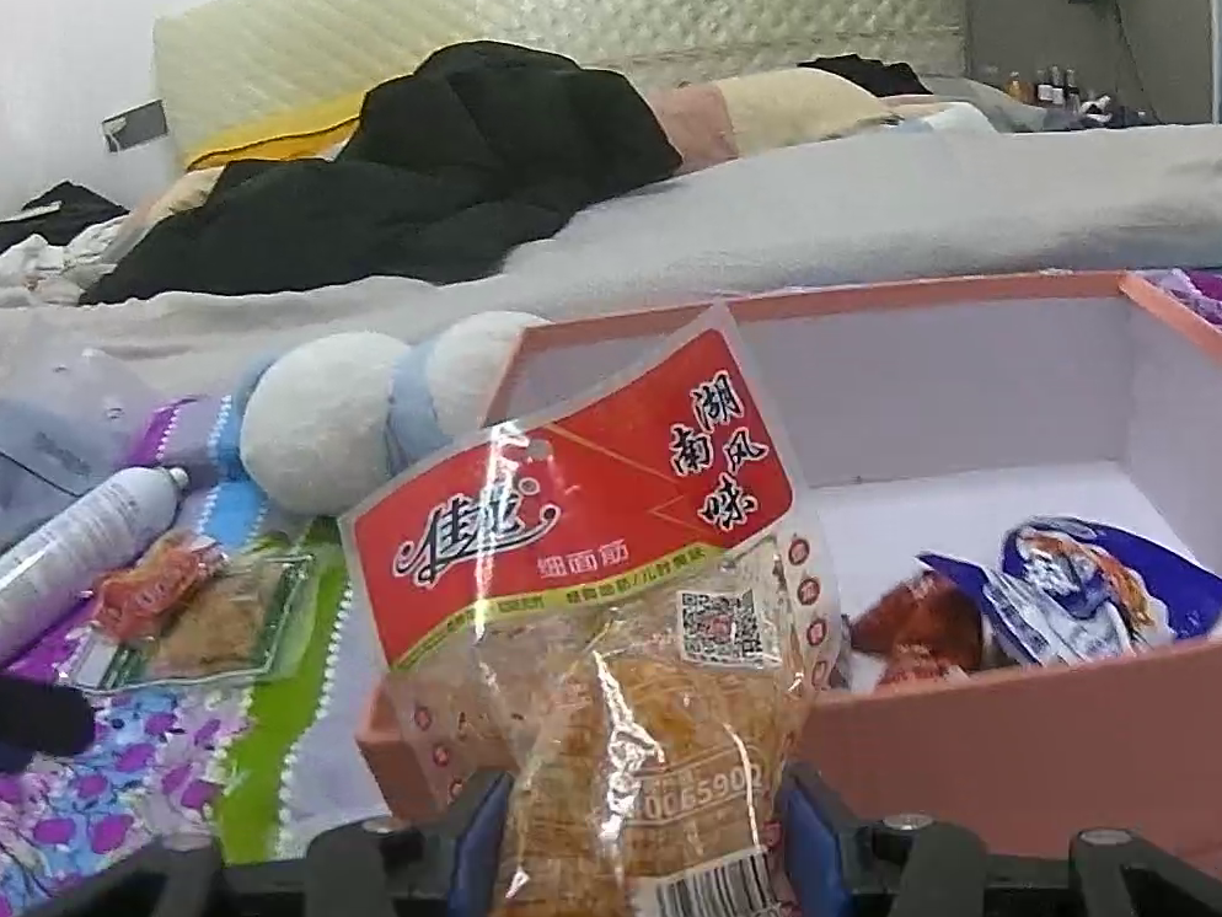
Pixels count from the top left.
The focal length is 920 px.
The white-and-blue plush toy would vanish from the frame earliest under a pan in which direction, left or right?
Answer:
right
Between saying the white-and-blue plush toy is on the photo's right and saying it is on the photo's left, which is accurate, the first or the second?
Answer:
the second
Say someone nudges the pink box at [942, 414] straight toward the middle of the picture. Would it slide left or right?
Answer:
left
